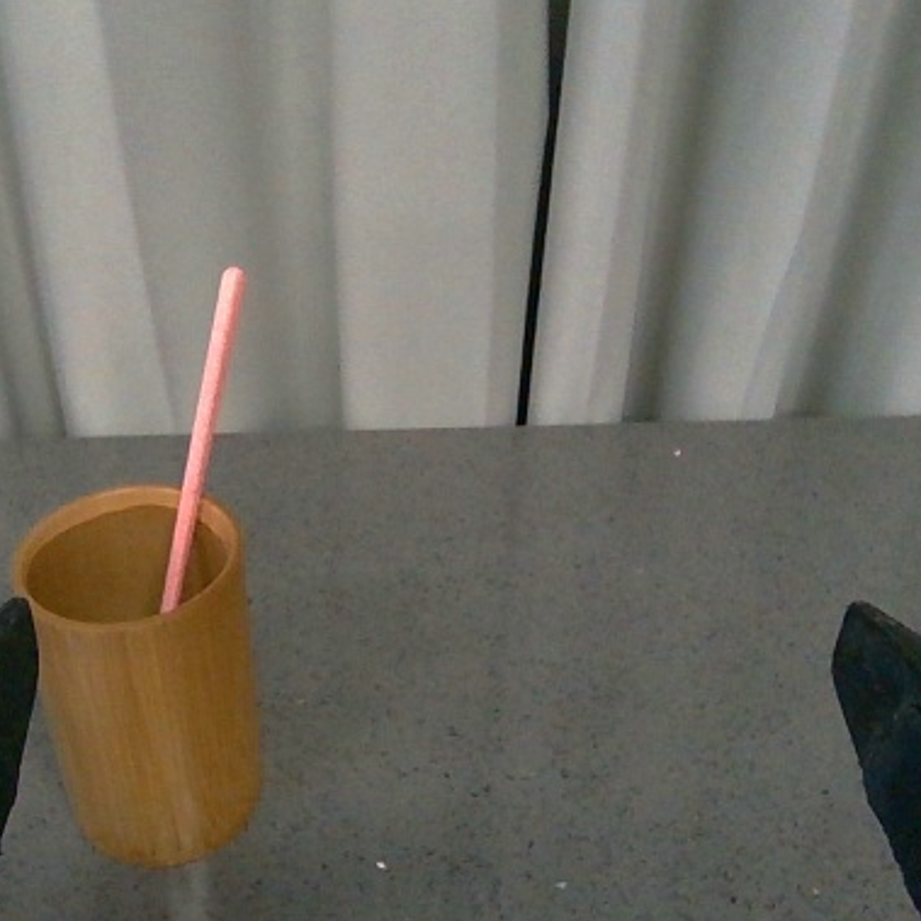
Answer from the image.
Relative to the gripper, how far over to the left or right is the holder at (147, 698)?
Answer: 2.9 inches to the left
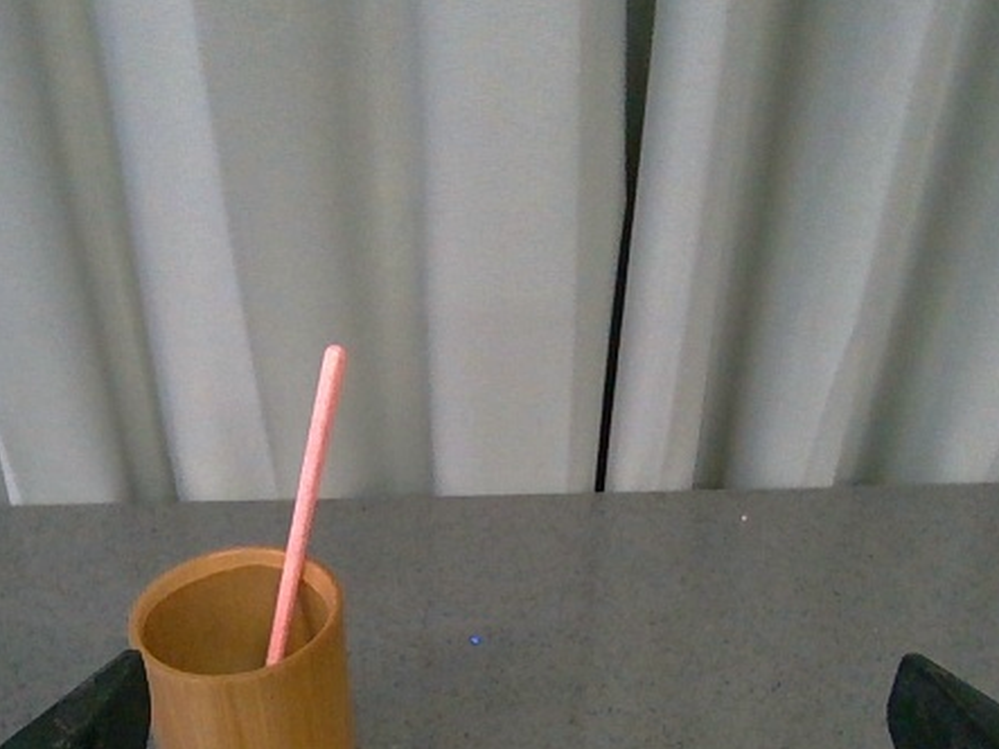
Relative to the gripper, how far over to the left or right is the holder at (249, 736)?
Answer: 2.9 inches to the left
